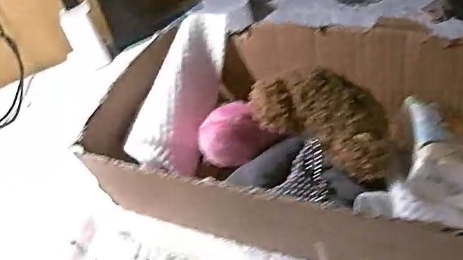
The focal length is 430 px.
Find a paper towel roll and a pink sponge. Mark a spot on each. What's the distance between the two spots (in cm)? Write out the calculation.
Paper towel roll: at (178, 96), depth ≈ 26.4 cm
Pink sponge: at (227, 134), depth ≈ 22.1 cm
Difference across the image ≈ 4.4 cm
Depth difference = 26.4 - 22.1 = 4.3 cm
Total distance = √(difference across the image² + depth difference²) = √(4.4² + 4.3²) = 6.2 cm
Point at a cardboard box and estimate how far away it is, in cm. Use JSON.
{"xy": [315, 236], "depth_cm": 19.5}
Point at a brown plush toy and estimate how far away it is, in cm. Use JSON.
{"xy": [329, 117], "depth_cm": 20.1}
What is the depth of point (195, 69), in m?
0.278
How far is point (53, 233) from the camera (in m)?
0.273
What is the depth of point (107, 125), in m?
0.256
